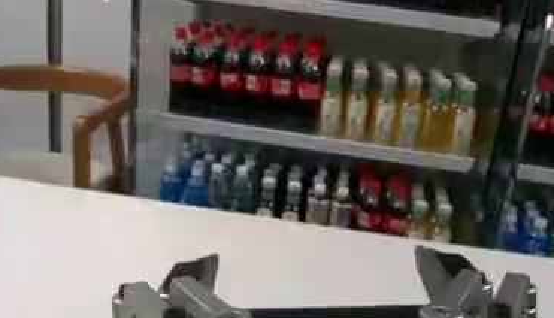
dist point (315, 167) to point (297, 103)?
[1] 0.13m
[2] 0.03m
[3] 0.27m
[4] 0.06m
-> 3
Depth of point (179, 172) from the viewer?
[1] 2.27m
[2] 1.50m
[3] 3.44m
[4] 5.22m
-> 2
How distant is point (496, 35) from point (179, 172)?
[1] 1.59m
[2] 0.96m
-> 2
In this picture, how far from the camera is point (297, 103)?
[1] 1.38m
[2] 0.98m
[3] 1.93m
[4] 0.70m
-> 1
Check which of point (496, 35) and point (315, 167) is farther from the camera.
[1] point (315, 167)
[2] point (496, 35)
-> 1
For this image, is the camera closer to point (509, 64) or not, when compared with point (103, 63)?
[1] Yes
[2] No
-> 1
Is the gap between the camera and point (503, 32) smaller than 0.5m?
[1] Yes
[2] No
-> 2
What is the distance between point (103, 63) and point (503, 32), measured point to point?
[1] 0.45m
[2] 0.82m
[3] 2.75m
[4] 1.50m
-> 4
